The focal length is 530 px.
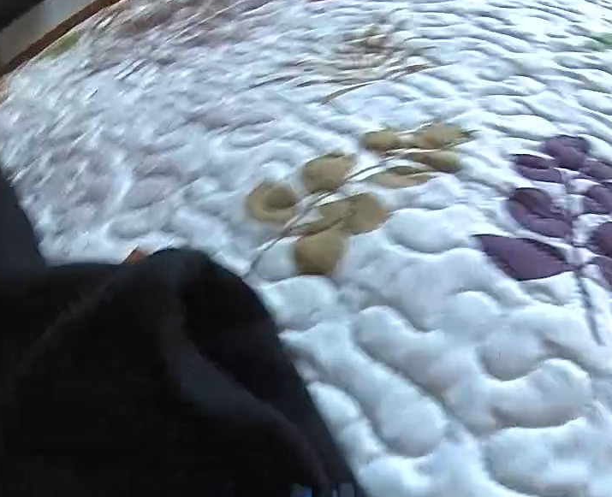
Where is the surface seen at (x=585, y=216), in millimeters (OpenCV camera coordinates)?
(90, -14, 154)

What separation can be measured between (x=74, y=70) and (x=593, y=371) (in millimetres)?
379

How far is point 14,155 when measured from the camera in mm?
285

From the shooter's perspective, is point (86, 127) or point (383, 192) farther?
point (86, 127)

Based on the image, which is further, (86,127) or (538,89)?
(86,127)

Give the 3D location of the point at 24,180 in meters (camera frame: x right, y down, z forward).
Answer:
(-0.152, -0.044, 0.258)

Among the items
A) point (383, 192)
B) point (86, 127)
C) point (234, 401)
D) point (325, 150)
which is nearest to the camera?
point (234, 401)

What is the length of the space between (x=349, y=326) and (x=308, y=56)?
0.553 feet

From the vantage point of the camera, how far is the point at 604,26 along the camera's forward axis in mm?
244

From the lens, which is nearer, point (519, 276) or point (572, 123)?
point (519, 276)

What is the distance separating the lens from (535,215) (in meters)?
0.158

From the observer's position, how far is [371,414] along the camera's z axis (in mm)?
126

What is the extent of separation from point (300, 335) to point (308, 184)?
64 mm

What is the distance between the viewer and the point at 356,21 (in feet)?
0.912

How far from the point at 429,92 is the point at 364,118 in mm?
32

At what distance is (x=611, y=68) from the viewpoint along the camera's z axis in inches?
8.32

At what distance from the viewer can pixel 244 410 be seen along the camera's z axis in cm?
12.9

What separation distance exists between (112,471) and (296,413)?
5.5cm

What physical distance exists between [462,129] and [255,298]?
104 mm

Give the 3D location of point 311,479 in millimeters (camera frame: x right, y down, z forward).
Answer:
(1, 54, 114)

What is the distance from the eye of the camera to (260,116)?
8.98 inches

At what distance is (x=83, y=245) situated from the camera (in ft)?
0.663

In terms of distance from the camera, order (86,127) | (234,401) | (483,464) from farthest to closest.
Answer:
(86,127), (234,401), (483,464)
